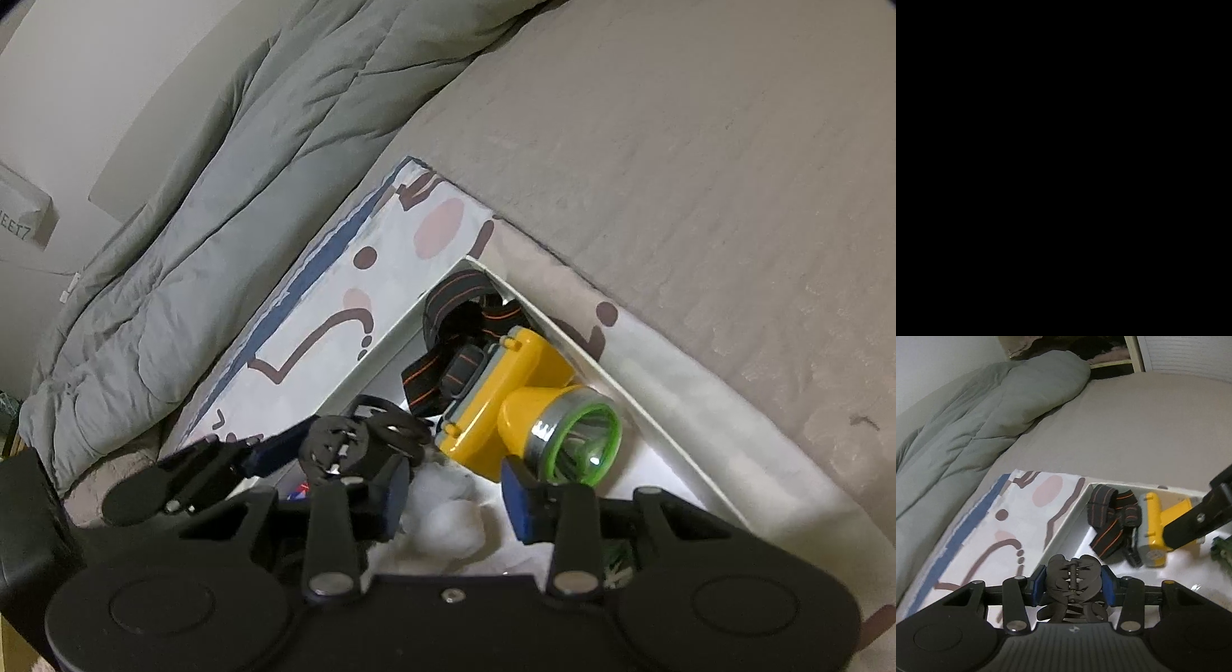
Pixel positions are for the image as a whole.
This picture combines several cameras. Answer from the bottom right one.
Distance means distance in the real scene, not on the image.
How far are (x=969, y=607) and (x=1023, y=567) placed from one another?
0.200 meters

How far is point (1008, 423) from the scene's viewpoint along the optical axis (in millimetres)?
585

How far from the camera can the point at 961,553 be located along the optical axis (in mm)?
298

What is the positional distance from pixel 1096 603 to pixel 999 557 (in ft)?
0.661

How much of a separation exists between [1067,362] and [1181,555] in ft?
3.265

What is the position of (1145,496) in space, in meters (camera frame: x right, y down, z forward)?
(0.088, -0.010, 0.198)

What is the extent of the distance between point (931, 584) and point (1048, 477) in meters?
0.296

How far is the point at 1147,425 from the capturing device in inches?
16.70

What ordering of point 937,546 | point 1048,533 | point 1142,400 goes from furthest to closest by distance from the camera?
point 1142,400 → point 937,546 → point 1048,533

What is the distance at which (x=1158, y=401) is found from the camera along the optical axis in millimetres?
514

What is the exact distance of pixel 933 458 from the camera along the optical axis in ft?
1.495

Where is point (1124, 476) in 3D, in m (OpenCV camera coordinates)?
(0.106, -0.050, 0.328)

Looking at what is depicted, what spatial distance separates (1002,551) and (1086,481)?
17.3 centimetres

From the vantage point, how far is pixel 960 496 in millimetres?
467

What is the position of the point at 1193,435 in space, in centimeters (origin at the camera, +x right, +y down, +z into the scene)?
(28.6, -16.4, 34.3)

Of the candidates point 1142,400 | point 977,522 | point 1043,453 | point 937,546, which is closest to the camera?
point 977,522

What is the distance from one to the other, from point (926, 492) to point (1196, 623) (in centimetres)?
56.9

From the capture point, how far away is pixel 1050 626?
58mm

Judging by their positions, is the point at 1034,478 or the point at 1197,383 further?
the point at 1197,383

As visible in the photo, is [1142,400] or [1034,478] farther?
[1142,400]

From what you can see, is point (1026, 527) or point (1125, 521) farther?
point (1026, 527)

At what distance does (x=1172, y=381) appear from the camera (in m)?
0.632

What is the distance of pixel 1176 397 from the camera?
1.672ft
